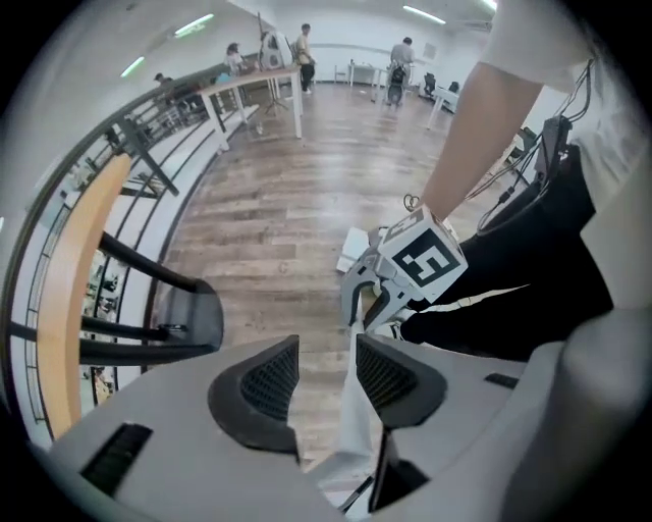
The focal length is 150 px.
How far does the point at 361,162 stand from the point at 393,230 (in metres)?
1.469

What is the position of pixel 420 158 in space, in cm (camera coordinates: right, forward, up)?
(106.7, 144.0, 119.0)

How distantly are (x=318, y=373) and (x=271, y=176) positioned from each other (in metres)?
1.437

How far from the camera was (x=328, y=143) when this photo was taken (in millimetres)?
1443

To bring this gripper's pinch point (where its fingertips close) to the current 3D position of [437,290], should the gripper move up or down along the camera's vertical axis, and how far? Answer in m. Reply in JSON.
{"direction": "up", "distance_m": 0.022}

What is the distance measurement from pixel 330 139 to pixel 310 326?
1878 millimetres

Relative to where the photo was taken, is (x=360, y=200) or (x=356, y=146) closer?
(x=360, y=200)

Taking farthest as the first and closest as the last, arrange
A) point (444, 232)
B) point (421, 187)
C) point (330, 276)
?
point (421, 187) → point (330, 276) → point (444, 232)

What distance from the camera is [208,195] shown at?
3.622ft

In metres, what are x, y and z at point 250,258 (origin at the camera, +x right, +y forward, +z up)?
(-0.468, 0.872, 0.016)

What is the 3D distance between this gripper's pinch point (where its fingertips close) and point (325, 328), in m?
0.681

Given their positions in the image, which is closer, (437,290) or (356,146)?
(437,290)

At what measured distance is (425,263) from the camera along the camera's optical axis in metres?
0.142

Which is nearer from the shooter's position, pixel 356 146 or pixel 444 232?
pixel 444 232

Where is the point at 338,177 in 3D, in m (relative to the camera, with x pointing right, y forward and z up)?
(0.089, 1.186, 0.689)

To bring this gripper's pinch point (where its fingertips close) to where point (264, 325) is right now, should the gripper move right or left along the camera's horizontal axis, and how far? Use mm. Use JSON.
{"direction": "left", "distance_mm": 332}

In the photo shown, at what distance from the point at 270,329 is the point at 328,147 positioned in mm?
1713

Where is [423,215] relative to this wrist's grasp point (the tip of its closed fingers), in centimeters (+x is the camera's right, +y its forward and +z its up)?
(8.2, 2.0, 9.6)

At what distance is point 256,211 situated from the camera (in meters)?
1.019

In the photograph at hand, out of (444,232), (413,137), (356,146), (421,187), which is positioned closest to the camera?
(444,232)

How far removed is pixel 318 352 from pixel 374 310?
0.584 m

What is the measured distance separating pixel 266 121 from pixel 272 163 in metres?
1.366

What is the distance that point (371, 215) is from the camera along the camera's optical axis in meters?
1.028

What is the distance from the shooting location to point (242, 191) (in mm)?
1112

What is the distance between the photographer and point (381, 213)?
3.413 feet

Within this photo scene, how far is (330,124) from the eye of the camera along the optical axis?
5.527 feet

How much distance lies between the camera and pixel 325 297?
79.4cm
